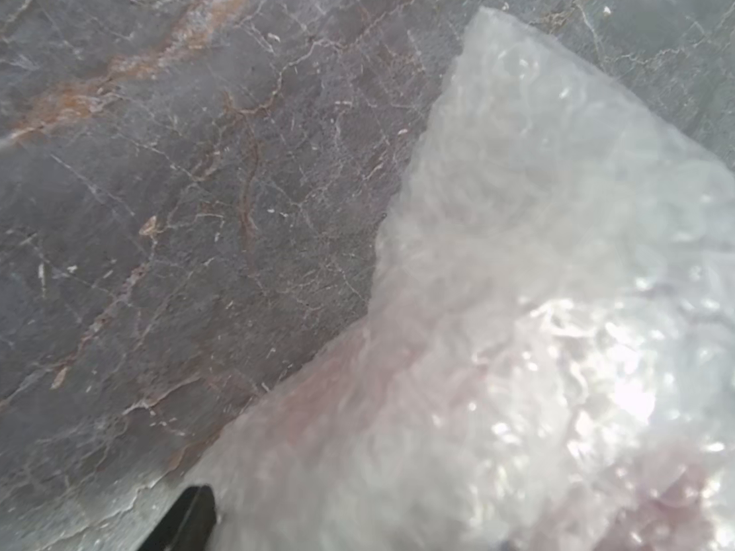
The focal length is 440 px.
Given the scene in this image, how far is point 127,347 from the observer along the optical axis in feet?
0.403

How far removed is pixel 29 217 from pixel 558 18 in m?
0.223

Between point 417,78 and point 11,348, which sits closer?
point 11,348

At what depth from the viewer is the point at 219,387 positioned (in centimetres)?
13.4

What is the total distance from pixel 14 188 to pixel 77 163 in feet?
0.056

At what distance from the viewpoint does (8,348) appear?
109 mm

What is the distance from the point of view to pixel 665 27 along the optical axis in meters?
0.245

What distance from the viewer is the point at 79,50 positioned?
11.9cm

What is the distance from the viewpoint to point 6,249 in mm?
110

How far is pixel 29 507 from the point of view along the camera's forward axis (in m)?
0.110

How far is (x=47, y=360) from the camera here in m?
0.114

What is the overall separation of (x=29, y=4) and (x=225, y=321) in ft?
0.328

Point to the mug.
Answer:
[673, 544]

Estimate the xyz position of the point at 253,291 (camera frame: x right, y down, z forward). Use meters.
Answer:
(-0.037, 0.005, 0.140)

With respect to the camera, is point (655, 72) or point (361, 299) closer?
point (361, 299)

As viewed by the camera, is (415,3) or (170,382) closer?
(170,382)

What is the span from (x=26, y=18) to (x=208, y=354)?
0.337ft

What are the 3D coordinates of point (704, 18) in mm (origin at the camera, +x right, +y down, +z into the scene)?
(182, -132, 262)
